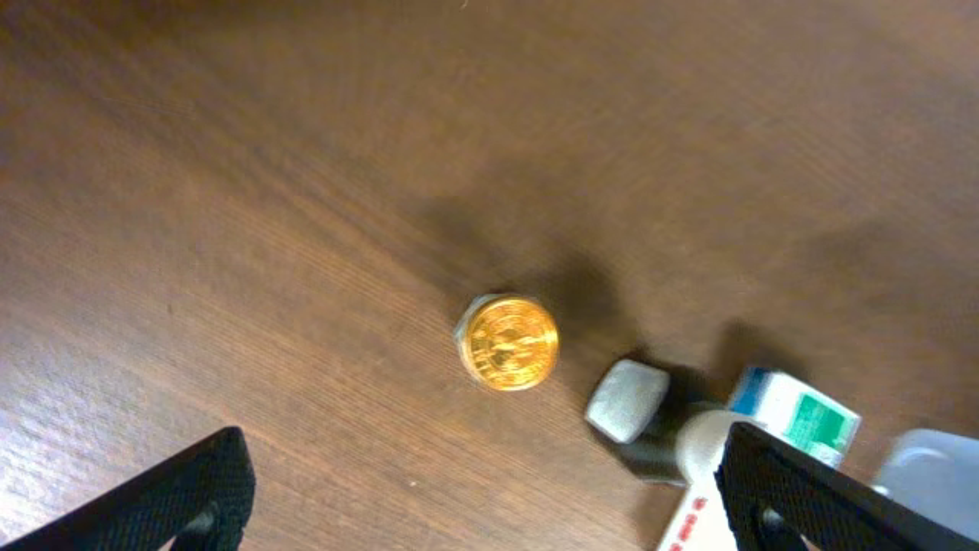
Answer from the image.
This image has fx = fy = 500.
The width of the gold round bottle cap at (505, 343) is 4 cm.
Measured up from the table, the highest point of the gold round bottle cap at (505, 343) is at 5 cm.
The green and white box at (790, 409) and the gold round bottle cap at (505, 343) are 15 cm apart.
